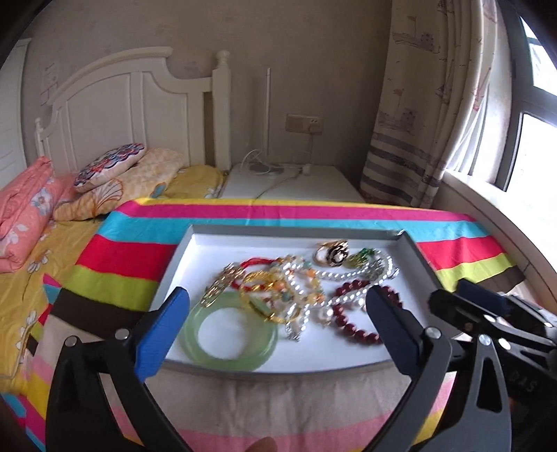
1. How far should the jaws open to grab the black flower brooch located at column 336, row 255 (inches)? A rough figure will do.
approximately 1 inch
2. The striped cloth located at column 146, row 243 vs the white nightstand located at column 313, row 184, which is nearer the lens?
the striped cloth
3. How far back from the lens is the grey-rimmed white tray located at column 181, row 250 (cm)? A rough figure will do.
approximately 22 centimeters
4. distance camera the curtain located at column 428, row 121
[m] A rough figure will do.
approximately 0.55 meters
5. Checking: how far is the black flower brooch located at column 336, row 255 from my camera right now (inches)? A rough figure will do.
approximately 9 inches
